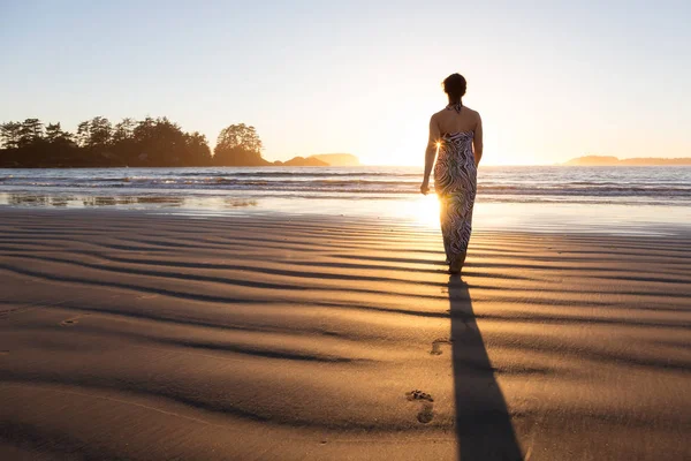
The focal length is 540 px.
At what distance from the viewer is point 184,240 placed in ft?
19.1

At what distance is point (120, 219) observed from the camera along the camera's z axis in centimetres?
791

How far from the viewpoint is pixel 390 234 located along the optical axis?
6.39 metres

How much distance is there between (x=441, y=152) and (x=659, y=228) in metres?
4.63

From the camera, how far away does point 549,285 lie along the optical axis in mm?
3713

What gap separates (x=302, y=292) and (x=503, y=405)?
72.2 inches

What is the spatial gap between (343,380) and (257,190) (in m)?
17.5

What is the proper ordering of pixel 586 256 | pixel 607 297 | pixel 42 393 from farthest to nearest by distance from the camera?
1. pixel 586 256
2. pixel 607 297
3. pixel 42 393

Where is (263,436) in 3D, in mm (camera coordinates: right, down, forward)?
(-250, 624, 1628)

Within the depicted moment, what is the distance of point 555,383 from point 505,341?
0.48 metres

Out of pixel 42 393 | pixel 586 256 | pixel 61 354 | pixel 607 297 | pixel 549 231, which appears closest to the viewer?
pixel 42 393

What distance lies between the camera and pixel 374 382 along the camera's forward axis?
2029 mm

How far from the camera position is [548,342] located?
8.16ft

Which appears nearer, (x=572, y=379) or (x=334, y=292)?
(x=572, y=379)

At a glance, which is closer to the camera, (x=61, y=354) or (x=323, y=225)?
(x=61, y=354)

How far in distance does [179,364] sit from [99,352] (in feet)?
1.40

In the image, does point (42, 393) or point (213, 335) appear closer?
point (42, 393)

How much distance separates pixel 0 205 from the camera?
11.2 meters

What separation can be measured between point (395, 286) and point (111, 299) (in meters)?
1.80

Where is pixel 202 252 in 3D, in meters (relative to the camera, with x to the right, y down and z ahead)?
(-1.32, 0.21, 4.95)

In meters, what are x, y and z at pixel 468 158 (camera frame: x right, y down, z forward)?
(0.97, -0.57, 4.22)

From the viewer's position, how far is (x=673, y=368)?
217 centimetres

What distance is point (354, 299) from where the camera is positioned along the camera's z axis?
3266 mm
